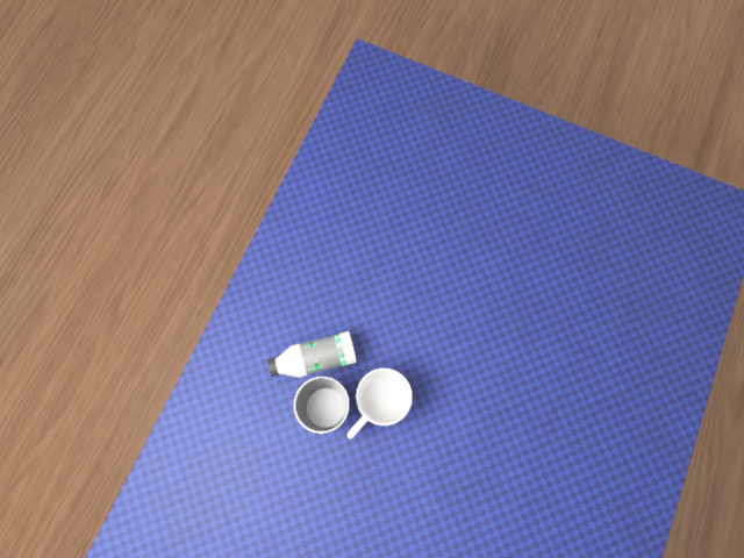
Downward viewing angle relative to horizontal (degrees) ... 75
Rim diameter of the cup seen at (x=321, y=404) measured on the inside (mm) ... 79
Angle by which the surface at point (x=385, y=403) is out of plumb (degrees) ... 90
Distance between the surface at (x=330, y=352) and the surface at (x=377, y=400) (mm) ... 117
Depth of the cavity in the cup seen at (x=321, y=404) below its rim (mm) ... 108
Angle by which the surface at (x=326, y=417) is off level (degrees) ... 0
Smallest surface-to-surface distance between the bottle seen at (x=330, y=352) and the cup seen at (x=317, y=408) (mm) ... 22
